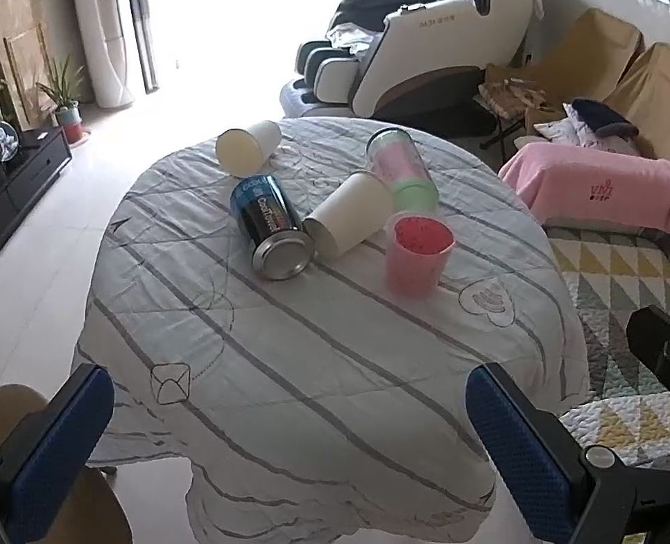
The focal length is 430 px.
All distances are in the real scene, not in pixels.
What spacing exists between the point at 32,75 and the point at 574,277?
2662 millimetres

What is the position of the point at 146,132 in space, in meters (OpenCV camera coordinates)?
(-1.072, -0.802, 2.189)

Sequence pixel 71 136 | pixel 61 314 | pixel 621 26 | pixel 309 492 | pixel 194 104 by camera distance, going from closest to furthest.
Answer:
1. pixel 309 492
2. pixel 61 314
3. pixel 621 26
4. pixel 71 136
5. pixel 194 104

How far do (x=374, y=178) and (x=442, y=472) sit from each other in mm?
306

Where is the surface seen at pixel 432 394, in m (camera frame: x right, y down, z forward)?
(0.084, 0.104, 0.346)

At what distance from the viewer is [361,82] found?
180.2 cm

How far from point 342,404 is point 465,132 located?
2.134 m

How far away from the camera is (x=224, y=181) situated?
1.833 ft

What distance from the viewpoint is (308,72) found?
1982mm

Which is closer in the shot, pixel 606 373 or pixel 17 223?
pixel 606 373

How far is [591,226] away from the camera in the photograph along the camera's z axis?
40.86 inches

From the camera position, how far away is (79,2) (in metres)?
1.915

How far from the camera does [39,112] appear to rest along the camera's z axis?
1.903 metres

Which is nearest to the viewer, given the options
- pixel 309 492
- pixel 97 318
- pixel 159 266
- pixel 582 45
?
pixel 309 492

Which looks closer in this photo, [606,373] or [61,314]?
[606,373]

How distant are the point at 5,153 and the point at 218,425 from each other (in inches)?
73.65

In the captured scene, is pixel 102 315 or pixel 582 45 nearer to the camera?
pixel 102 315

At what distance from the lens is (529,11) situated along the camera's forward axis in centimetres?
177.4

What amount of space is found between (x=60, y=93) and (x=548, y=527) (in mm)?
2726

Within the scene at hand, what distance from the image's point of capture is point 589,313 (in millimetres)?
852

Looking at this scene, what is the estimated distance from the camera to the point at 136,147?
2.058m

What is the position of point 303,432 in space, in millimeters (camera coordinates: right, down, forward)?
(-23, 129, 325)

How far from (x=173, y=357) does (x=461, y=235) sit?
1.135 ft
